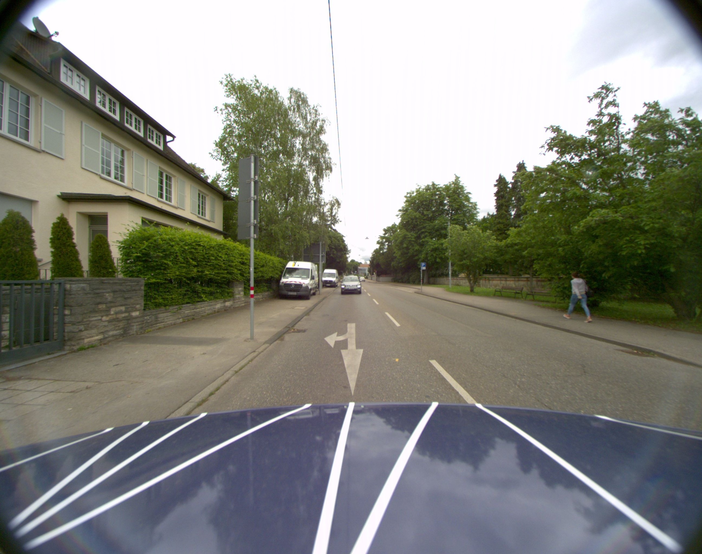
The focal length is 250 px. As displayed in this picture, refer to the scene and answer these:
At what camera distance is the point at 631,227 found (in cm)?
799

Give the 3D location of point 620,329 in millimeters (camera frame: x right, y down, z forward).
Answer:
(9152, 1713, 8414)

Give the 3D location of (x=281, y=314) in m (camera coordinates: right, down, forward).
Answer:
(-3.10, 1.50, 10.76)

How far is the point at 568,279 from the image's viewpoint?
35.9 feet

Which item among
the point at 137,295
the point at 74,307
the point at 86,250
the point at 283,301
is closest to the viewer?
the point at 74,307

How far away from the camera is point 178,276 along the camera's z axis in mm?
7224

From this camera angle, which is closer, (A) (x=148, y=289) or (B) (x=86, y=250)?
(A) (x=148, y=289)

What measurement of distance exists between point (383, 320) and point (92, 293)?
326 inches

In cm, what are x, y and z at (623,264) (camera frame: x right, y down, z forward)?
(748, -41, 680)

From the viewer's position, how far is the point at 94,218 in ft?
29.1

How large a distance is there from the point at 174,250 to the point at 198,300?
7.79ft

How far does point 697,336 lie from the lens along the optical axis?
7.16 m

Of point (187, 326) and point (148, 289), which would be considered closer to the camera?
point (148, 289)

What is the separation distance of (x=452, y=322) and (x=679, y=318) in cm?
662

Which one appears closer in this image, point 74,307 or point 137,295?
point 74,307

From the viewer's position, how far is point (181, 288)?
7.86 m

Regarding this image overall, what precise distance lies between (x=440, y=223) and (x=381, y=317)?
3205 cm

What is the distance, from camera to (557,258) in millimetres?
10523

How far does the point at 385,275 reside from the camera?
7714 cm

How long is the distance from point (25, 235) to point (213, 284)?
4525mm

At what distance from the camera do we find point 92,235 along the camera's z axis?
896 centimetres

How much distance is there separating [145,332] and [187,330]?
1.10 metres

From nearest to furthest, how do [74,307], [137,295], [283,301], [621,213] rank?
[74,307]
[137,295]
[621,213]
[283,301]
